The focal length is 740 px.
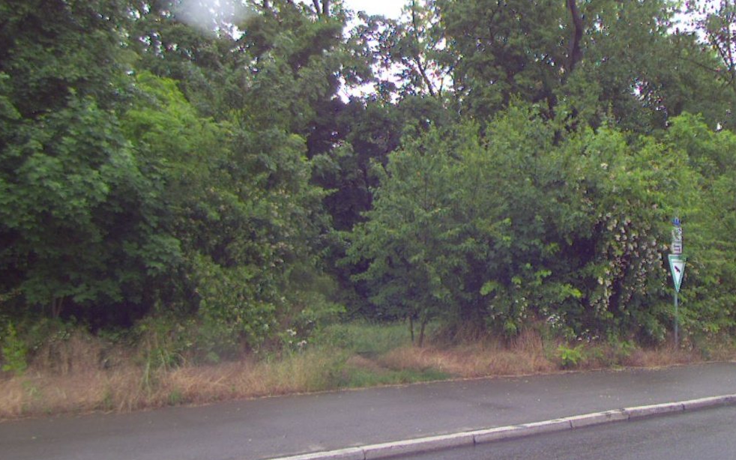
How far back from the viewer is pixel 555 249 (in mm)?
14254

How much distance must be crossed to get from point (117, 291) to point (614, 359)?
873 cm

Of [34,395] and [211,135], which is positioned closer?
[34,395]

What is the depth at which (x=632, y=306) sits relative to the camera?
1468 cm

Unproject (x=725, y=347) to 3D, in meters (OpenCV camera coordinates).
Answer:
(7.77, 2.44, 15.33)

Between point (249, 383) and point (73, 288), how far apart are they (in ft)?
9.56

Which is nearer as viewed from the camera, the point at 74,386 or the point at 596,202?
the point at 74,386

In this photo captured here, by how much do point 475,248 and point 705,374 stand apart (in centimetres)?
440

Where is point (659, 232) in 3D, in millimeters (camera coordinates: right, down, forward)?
(6110, 46, 15017)

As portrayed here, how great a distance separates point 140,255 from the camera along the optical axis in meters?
11.2

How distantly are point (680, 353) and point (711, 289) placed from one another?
216 centimetres

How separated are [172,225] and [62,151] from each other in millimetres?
2187

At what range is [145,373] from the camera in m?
10.2

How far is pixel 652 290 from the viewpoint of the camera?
49.8 feet

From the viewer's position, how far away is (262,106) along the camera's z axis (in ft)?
46.4

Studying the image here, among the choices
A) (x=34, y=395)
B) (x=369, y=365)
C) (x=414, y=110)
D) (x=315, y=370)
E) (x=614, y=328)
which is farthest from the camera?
(x=414, y=110)

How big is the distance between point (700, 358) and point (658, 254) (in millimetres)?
2271

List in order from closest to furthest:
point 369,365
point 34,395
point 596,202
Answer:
point 34,395
point 369,365
point 596,202

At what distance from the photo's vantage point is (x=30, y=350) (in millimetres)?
11130

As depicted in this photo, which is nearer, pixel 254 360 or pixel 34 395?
pixel 34 395

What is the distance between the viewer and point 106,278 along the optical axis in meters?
11.5

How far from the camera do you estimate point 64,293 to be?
12620 millimetres

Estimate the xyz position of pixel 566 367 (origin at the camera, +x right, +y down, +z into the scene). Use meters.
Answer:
(3.57, 2.36, 12.86)
